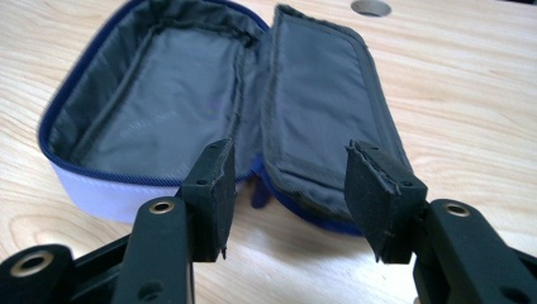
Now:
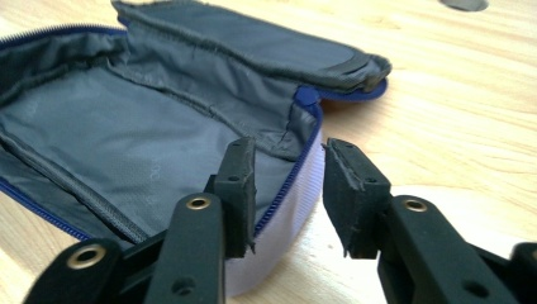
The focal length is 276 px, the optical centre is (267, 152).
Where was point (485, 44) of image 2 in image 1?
[385, 44]
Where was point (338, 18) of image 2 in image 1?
hidden
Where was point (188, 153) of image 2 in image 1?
[119, 156]
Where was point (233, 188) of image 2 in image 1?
on the gripper
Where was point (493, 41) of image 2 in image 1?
[392, 41]
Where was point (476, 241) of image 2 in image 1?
hidden
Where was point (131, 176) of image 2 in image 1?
hidden
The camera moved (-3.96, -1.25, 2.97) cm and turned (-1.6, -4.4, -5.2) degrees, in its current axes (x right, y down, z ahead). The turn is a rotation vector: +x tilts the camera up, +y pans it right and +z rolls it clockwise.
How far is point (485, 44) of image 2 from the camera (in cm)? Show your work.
In image 1: (385, 44)
Lens distortion: small
With the camera's turn undone = (385, 44) rotated by (1.6, 4.4, 5.2) degrees = (423, 43)
Parallax in x = 423 - 485 = -62 px
Pixels from centre = 423 - 267 = 156 px
Depth = (focal length × move right - pixels from centre × move ahead) / parallax = (276 × (-3.96) - 156 × 2.97) / (-62) = (-1092.96 - 463.32) / (-62) = -1556.28 / (-62) = 25.1 cm
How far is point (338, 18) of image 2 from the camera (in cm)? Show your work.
In image 1: hidden, so can't triangulate
Estimated depth ≈ 27.6 cm
